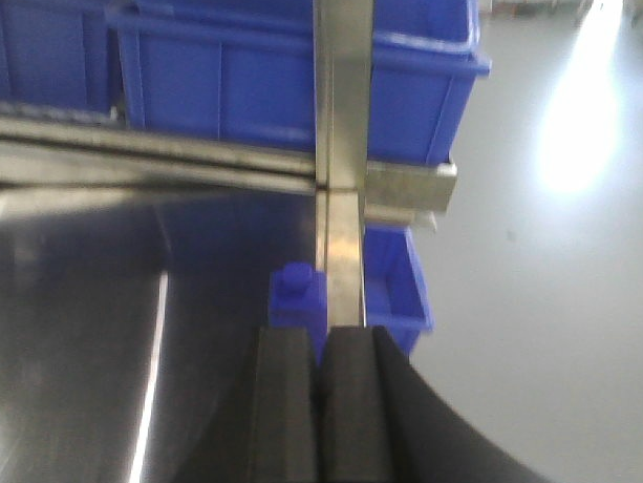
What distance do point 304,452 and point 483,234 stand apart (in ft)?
6.519

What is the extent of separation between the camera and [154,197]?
644 mm

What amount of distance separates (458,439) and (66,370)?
420mm

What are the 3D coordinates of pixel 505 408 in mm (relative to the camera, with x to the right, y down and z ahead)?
(466, 424, 1339)

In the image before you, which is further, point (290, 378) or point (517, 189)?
point (517, 189)

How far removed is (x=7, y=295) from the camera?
491 mm

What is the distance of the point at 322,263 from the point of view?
538 millimetres

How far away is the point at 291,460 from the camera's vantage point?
3.09 inches

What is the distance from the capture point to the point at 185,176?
66.5 cm

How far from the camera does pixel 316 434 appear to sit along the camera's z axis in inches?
3.40

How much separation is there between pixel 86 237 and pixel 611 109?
318.5 cm

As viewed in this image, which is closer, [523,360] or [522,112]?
[523,360]

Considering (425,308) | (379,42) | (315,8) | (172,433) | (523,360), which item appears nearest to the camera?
(172,433)

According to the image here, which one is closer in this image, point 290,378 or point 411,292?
point 290,378

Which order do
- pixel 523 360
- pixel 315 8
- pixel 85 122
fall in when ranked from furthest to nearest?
pixel 523 360 > pixel 85 122 > pixel 315 8

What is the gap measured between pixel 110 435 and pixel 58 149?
42.1 cm

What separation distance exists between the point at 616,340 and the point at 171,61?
1.467 meters

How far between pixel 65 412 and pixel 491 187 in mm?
2118

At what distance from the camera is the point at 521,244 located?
1.918m

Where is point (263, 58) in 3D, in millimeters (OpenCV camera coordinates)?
(-71, -227, 632)

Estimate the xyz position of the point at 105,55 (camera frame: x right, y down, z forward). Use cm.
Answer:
(-29.1, -25.1, 69.0)

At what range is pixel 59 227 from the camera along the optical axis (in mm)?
586

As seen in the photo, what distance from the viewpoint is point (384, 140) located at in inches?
27.27
